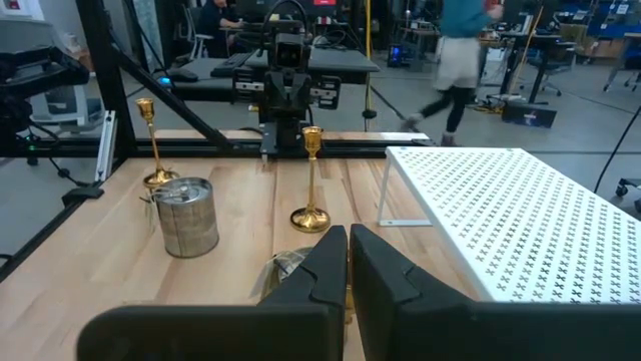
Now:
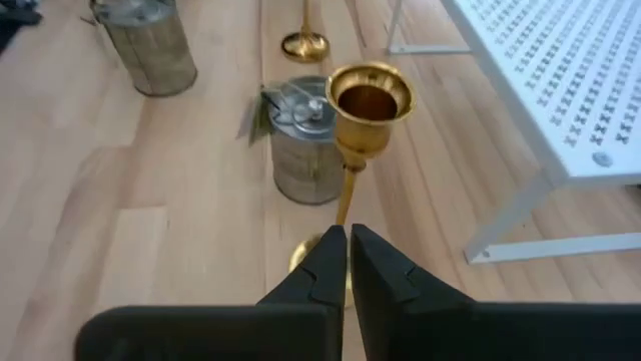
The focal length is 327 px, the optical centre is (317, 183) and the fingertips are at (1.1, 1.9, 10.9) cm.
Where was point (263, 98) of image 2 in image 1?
[275, 264]
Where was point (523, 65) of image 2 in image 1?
[465, 233]
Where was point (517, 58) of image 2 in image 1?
[460, 228]
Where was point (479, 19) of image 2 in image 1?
[432, 199]
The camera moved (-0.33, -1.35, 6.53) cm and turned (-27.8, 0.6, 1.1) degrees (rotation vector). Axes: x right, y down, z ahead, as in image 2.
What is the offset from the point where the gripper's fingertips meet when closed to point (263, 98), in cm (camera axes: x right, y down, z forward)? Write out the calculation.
Match in image 1: (275, 264)
Lens distortion: small
With the camera's turn undone = (275, 264) rotated by (27.8, -0.6, -1.1) degrees = (271, 103)
Shift in x = 271 - 263 = 8 px, too small to triangulate
Estimated depth ≈ 25.5 cm
Right of the camera = (x - centre x) · depth / focal length = (263 - 317) · 25.5 / 327 = -4.2 cm
Down from the camera = (y - centre y) · depth / focal length = (98 - 183) · 25.5 / 327 = -6.6 cm
From the fingertips = (right, down, depth) - fingertips = (-4.2, -6.6, 25.5) - (1.1, 1.9, 10.9) = (-5.3, -8.5, 14.6) cm
Between the fingers? no
